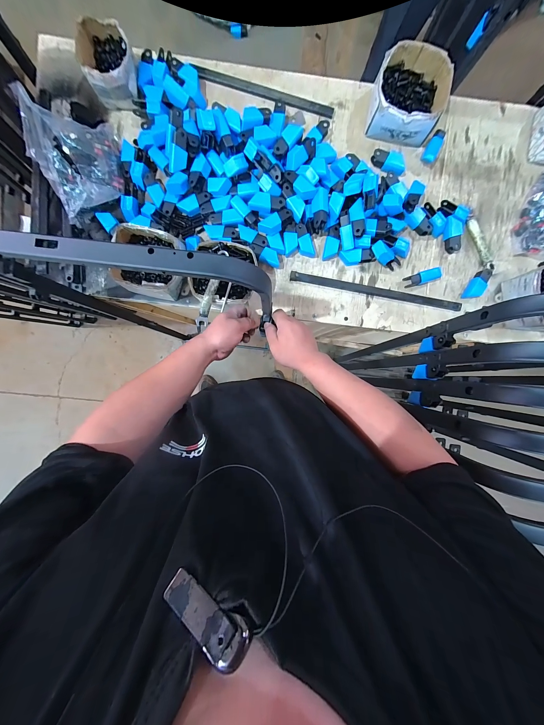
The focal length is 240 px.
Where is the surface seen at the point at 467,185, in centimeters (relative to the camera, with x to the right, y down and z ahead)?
(52.0, -47.2, 63.1)

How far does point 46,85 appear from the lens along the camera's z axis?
596mm

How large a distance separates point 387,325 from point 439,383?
0.204 metres

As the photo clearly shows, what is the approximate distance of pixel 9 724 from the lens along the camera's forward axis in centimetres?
11.1

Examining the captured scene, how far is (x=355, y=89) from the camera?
61.6 cm

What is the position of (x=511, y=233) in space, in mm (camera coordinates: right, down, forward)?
(641, -344, 635)

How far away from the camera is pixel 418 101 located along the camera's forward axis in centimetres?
59.5

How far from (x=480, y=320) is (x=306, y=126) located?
64.1 centimetres

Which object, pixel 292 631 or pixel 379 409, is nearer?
pixel 292 631

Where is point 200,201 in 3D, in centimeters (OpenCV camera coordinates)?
(-18.0, -40.1, 59.2)

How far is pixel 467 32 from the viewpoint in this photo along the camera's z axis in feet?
1.876

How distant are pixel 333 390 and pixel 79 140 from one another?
79.6cm

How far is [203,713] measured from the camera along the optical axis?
0.391ft

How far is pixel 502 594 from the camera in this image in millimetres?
166

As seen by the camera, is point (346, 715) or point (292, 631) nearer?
point (346, 715)

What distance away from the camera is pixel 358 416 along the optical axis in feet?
1.188

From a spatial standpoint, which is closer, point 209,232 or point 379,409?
point 379,409

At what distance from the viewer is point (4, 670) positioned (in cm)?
12.3

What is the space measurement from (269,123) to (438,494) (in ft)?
2.670

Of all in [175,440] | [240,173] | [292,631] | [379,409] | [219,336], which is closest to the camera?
[292,631]

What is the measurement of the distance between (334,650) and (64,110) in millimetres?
1066

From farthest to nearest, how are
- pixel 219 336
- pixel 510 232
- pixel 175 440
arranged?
1. pixel 510 232
2. pixel 219 336
3. pixel 175 440

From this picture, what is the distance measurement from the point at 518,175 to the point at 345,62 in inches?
60.98
